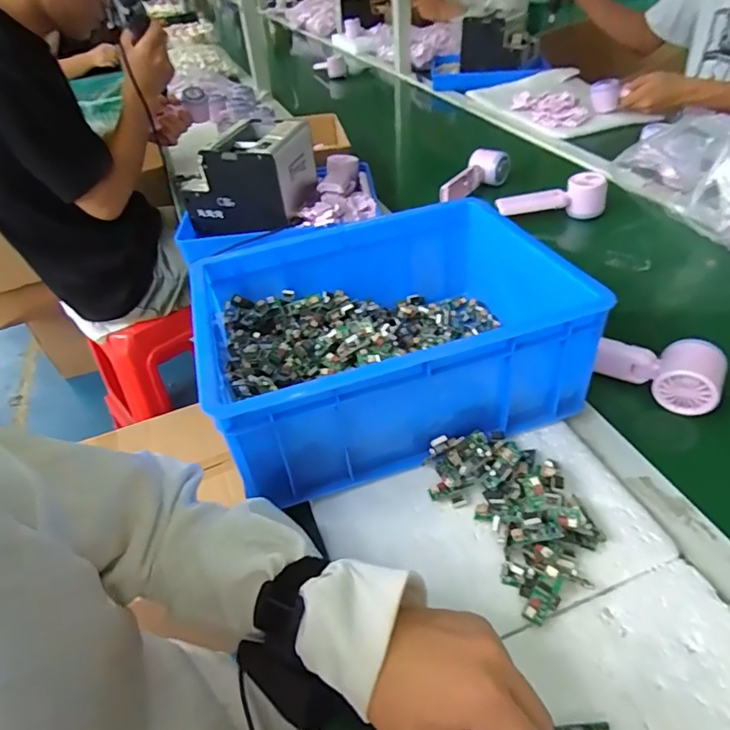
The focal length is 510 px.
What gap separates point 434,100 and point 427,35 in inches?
7.85

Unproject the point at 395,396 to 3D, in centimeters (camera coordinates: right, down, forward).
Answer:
(2.4, 2.5, 40.6)

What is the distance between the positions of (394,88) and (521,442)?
1553 millimetres

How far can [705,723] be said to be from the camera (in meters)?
0.307

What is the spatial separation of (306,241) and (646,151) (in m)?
0.508

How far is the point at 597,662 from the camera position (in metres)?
0.337

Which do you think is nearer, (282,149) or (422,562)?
(422,562)

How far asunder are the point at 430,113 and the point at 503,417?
1424 mm

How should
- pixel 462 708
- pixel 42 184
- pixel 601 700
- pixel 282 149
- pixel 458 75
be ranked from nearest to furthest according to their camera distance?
1. pixel 462 708
2. pixel 601 700
3. pixel 282 149
4. pixel 42 184
5. pixel 458 75

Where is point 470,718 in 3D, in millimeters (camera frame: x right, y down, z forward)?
(56, 185, 266)

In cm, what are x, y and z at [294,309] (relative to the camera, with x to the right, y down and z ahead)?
(-7.9, -6.2, 56.9)

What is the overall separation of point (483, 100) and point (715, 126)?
2.212 feet

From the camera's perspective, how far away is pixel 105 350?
1104mm

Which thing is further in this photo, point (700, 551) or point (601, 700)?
point (700, 551)

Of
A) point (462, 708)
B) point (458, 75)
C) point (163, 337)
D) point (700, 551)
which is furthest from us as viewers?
point (458, 75)

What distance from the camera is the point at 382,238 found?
58.0 centimetres

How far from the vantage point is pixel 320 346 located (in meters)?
0.512

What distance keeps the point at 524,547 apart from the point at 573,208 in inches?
23.99

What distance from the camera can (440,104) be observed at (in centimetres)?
143.8

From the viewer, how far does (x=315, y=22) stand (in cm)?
214.8

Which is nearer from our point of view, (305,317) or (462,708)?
(462,708)

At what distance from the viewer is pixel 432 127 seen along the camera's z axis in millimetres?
1668

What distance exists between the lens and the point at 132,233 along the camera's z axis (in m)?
1.092
